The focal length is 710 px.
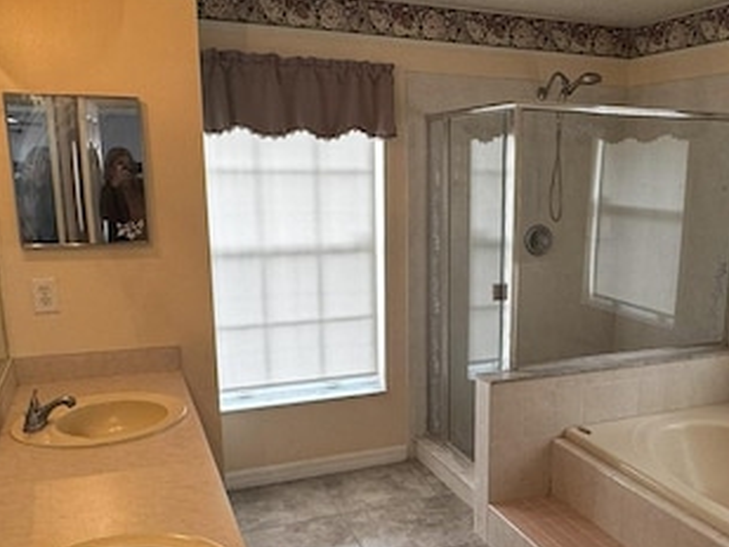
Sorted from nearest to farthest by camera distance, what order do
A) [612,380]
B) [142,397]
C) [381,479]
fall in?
[142,397] → [612,380] → [381,479]

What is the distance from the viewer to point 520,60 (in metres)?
3.69

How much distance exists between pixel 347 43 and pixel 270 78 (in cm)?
44

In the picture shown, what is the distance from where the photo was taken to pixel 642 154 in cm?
335

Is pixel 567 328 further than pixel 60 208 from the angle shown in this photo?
Yes

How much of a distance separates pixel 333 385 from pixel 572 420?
1.33 meters

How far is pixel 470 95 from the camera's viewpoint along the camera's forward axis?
3.63 m

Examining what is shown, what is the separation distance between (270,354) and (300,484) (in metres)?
0.68

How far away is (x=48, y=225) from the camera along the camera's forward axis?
2.55 m

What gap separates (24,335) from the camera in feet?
8.42

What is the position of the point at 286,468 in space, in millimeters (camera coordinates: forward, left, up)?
(3656, 377, -998)

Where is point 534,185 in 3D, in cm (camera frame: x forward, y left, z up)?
(310, -76, 38)

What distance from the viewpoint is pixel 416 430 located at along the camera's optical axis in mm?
3834

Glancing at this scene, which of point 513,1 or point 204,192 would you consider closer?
point 204,192

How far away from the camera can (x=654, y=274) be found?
3.47m

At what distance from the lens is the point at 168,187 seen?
2.68 m

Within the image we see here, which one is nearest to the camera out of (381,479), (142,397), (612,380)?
(142,397)

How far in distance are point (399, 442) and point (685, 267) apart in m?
1.75

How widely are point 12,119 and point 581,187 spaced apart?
2.27 meters

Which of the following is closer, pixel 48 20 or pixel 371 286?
pixel 48 20

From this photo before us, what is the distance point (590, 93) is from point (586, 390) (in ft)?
5.80

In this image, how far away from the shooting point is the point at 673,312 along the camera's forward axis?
3369 mm

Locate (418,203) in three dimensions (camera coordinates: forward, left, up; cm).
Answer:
(362, -29, 34)
